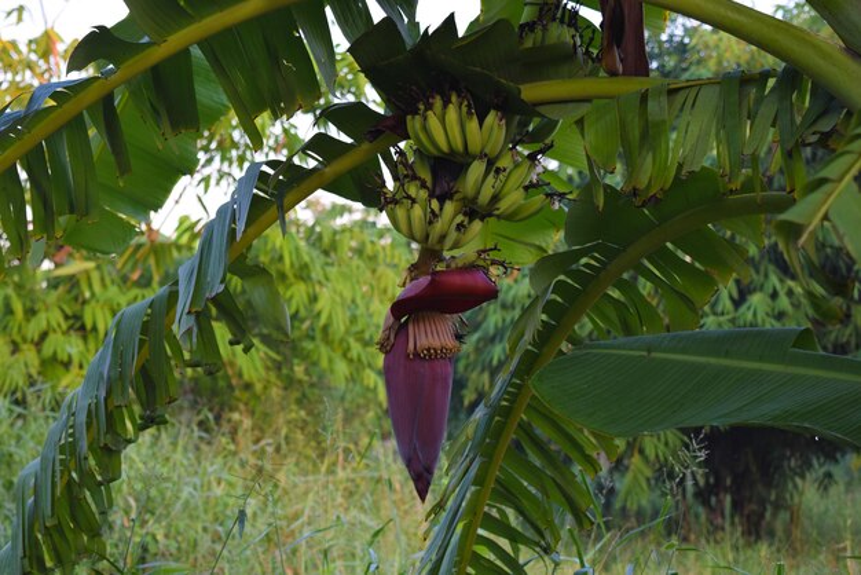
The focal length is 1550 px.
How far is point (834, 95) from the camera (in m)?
2.12
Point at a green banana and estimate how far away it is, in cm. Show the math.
Position in the image: (454, 127)
Edges: (451, 92), (458, 154)
Apparent size = √((458 - 451)² + (154 - 92)²) = 62 px
Actual size ≈ 9.3 cm
Distance from the camera = focal length × actual size / apparent size = 1550 × 9.3 / 62 = 232.5 cm
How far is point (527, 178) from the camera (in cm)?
244.5
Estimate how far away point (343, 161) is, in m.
2.53
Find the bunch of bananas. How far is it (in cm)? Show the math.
Position in the image: (464, 187)
Edges: (407, 237), (505, 117)
Apparent size = √((505 - 407)² + (237 - 117)²) = 155 px
Actual size ≈ 23.6 cm
Distance from the camera = focal length × actual size / apparent size = 1550 × 23.6 / 155 = 236.0 cm
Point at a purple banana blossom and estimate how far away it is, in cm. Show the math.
Position in the image: (427, 362)
Edges: (421, 500), (443, 271)
Apparent size = √((443 - 421)² + (500 - 271)²) = 230 px
Actual size ≈ 33.7 cm
Distance from the camera = focal length × actual size / apparent size = 1550 × 33.7 / 230 = 227.1 cm
